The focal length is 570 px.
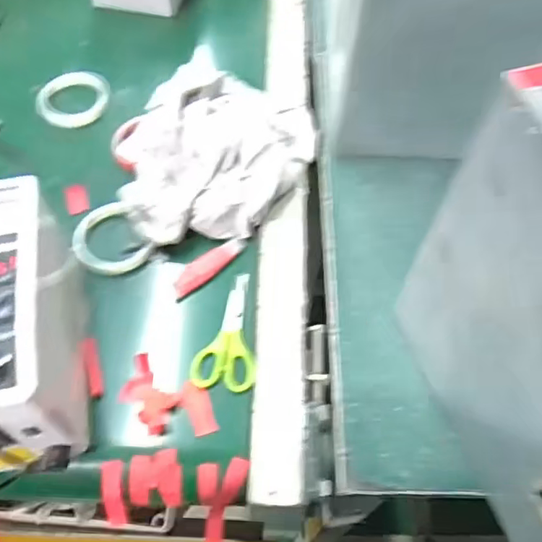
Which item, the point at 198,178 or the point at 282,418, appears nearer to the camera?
the point at 282,418

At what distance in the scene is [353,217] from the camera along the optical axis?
67.2 centimetres

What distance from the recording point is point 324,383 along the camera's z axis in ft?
1.871

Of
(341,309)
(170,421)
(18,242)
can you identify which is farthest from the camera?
(341,309)

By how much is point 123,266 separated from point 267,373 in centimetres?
19.7

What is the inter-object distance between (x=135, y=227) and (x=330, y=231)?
0.221 meters

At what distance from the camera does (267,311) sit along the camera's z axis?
1.955ft

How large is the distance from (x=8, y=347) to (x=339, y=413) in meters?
0.301

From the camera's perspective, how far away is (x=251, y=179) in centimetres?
63.9

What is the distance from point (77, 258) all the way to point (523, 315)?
1.486 feet

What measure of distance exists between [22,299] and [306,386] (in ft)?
0.878

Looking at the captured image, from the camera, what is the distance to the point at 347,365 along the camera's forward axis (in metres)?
0.580

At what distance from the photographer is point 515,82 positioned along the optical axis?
13.23 inches

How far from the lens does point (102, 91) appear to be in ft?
2.453

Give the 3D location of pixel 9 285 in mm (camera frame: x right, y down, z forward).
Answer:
(-207, 12, 452)

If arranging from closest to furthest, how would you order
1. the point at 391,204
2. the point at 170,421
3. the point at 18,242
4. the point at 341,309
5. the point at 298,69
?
the point at 18,242 < the point at 170,421 < the point at 341,309 < the point at 391,204 < the point at 298,69

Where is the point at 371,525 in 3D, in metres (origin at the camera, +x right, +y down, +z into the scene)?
(0.202, 0.514, 1.156)

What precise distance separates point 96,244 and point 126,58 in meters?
0.344

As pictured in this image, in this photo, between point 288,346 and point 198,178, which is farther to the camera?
point 198,178

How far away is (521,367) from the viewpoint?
40.2 centimetres

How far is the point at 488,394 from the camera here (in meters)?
0.461

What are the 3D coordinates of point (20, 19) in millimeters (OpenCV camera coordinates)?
(-371, -372, 848)
